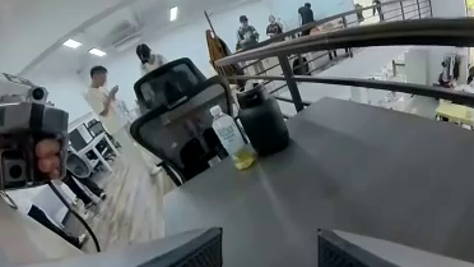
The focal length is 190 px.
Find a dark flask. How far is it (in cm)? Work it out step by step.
Pixel: (264, 123)
Endpoints: (246, 90), (277, 151)
Span in the image = √((277 − 246)² + (151 − 90)²) = 68 px
Physical span ≈ 20.6 cm
Distance from the camera = focal length × physical span ÷ span in the image = 190 × 20.6 ÷ 68 = 57.6 cm
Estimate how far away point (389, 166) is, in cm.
39.0
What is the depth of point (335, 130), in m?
0.57
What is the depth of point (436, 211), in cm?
26.6
